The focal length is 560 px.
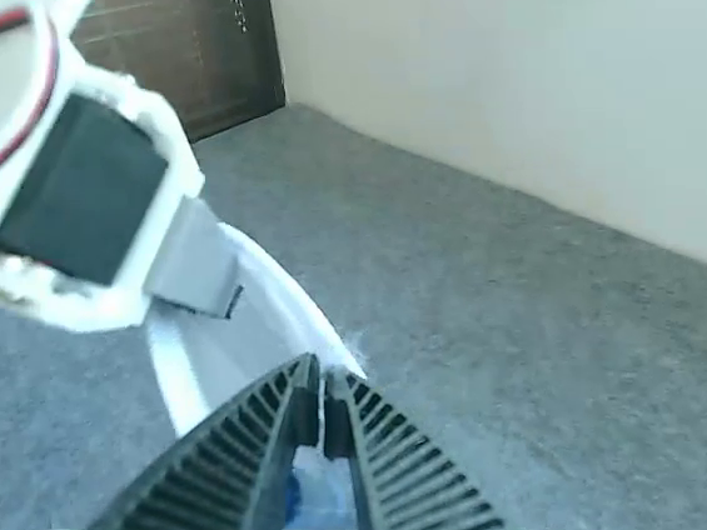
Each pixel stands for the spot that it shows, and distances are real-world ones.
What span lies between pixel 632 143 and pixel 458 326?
0.761 feet

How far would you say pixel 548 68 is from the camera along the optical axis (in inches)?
18.73

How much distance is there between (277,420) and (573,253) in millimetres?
322

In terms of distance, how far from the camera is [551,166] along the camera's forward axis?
1.629ft

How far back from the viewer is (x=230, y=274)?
16.5cm

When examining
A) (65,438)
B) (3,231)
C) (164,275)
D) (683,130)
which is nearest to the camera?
(3,231)

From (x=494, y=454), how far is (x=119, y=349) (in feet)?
0.743

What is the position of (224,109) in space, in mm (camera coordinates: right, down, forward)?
(-153, -185, 675)

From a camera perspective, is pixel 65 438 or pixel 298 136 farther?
pixel 298 136

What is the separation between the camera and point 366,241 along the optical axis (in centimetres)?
39.9

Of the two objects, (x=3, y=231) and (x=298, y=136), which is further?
(x=298, y=136)

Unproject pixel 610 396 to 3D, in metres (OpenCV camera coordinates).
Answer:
(0.139, 0.072, 0.305)

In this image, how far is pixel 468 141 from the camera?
1.789ft

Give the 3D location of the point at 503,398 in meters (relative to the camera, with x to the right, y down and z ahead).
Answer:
(0.082, 0.073, 0.307)

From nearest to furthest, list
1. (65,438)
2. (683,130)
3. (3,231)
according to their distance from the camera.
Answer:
(3,231) → (65,438) → (683,130)

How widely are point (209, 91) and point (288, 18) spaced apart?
0.126m

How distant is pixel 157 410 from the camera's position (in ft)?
1.031

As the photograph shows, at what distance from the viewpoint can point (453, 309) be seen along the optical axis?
352 millimetres

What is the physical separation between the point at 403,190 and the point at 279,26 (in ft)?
1.173

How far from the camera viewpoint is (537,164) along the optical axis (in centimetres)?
50.4

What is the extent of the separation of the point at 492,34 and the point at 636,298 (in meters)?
0.273

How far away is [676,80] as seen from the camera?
410 mm

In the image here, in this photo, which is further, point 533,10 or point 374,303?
point 533,10
